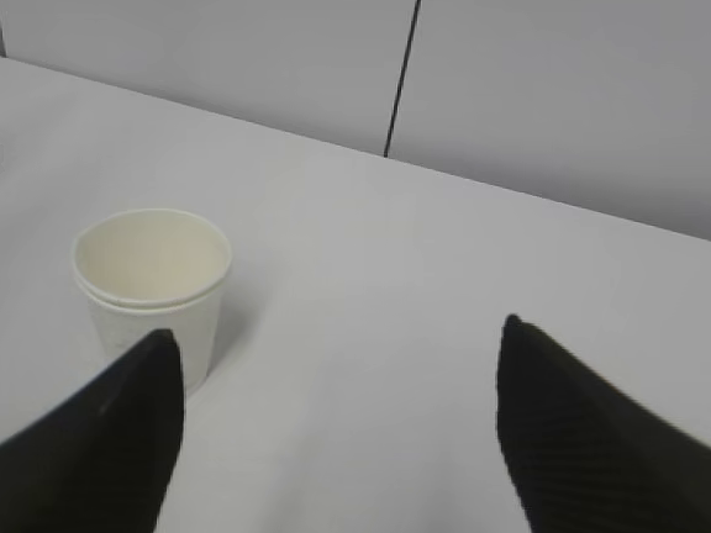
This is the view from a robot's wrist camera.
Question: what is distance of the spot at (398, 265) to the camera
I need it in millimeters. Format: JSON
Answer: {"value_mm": 469}

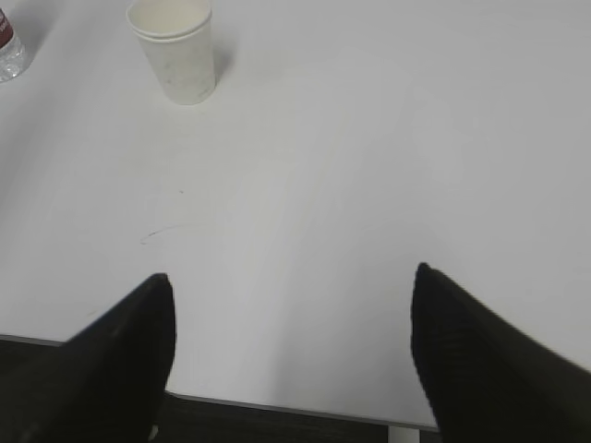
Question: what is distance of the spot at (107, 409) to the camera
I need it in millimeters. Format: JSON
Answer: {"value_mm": 78}

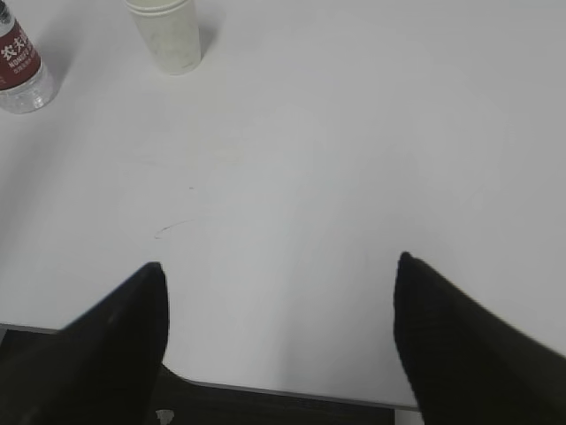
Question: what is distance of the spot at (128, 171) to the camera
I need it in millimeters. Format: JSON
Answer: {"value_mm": 425}

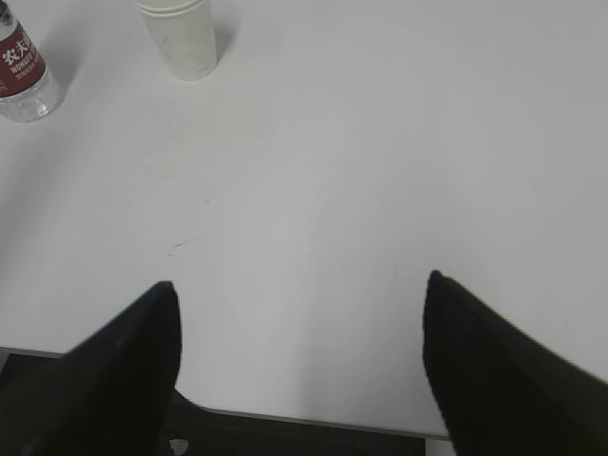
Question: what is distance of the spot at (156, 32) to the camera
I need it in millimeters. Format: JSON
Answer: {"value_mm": 450}

